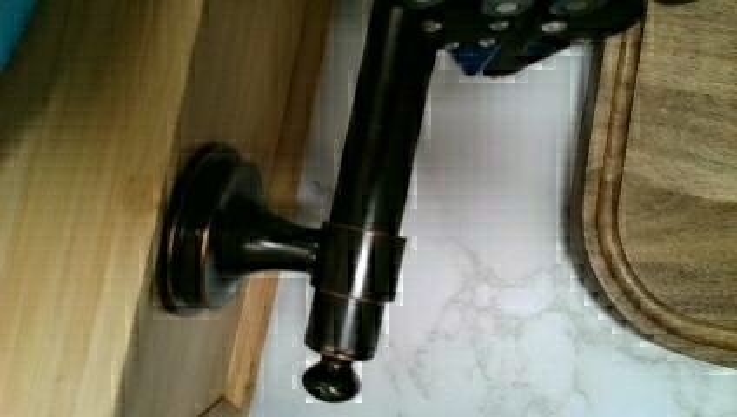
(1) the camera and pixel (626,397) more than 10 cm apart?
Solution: yes
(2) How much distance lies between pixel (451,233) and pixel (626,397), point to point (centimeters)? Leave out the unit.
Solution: 10.1
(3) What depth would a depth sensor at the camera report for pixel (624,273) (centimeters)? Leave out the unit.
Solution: 21.6
